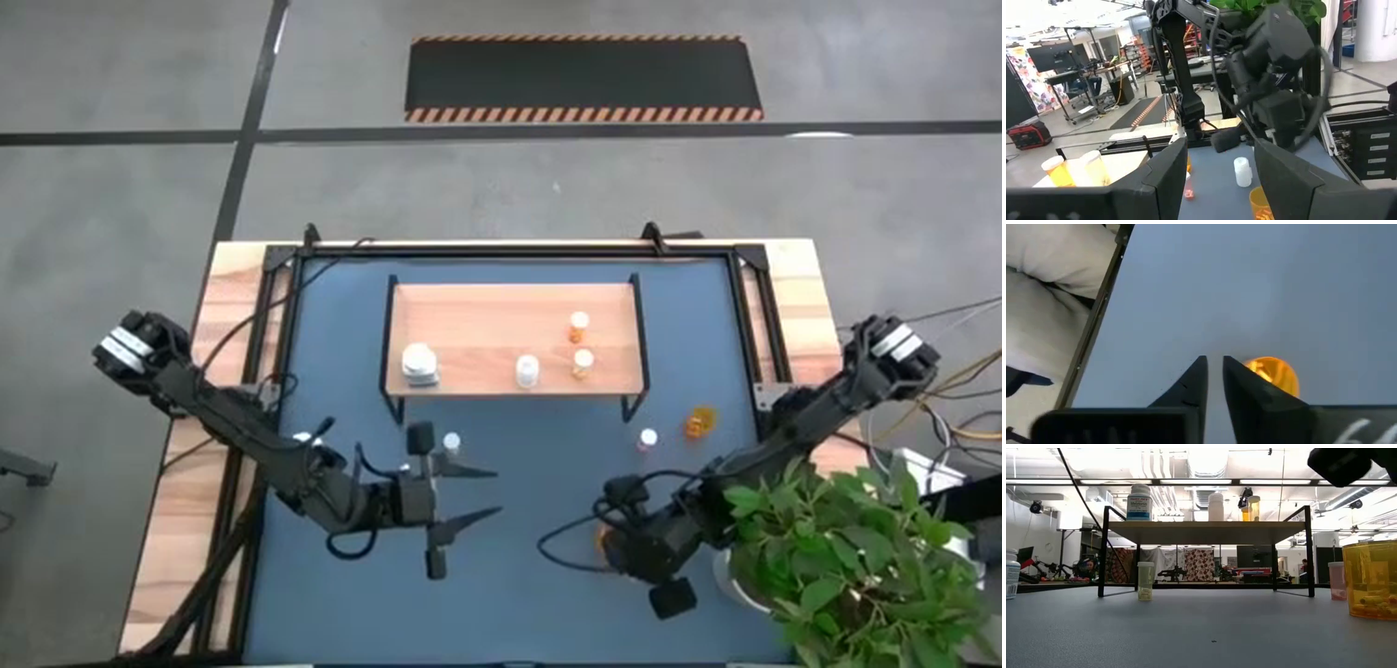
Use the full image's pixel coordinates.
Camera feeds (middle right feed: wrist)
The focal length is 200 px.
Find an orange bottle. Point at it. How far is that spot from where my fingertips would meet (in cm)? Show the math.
Where the fingertips would meet: at (1219, 365), depth ~ 10.9 cm
Orange bottle: at (1273, 374), depth ~ 19.8 cm
Ahead = object depth - fingertip depth = 19.8 - 10.9 = 8.9 cm
Right of the fingertips ~ 6.3 cm
Down from the fingertips ~ 2.4 cm
Total distance = sqrt(ahead**2 + right**2 + down**2) = sqrt(8.9**2 + 6.3**2 + 2.4**2) = 11.2 cm
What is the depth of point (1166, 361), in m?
0.21
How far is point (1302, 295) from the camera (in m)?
0.21
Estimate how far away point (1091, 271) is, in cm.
47.4
